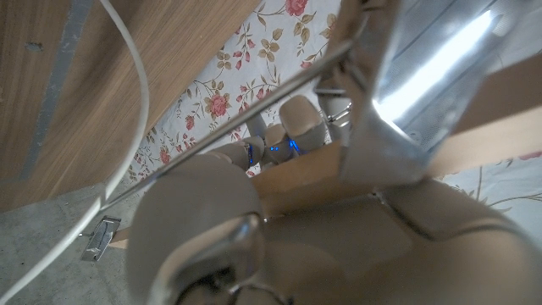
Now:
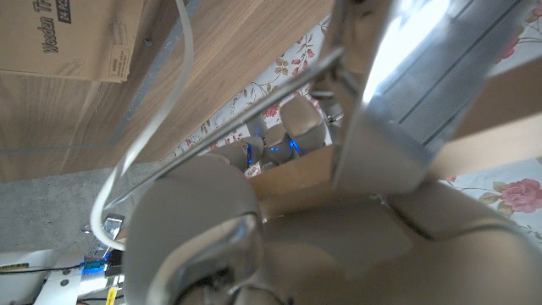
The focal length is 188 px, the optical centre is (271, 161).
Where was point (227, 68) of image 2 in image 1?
[158, 68]
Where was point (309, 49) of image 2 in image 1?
[249, 39]
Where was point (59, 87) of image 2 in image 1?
out of view
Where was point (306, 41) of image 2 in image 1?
[244, 30]
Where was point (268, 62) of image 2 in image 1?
[207, 56]
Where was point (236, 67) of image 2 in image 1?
[170, 66]
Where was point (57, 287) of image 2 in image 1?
out of view
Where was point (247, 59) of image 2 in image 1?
[181, 56]
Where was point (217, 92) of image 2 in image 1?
[154, 97]
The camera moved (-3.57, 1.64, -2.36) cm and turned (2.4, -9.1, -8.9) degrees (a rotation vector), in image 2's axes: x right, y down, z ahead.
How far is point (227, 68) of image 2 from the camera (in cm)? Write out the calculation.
In image 1: (158, 68)
Lens distortion: small, but non-square pixels can throw off triangulation
Depth ≈ 46.9 cm
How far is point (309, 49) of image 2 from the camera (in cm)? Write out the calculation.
In image 1: (249, 39)
Lens distortion: small, but non-square pixels can throw off triangulation
Depth ≈ 46.5 cm
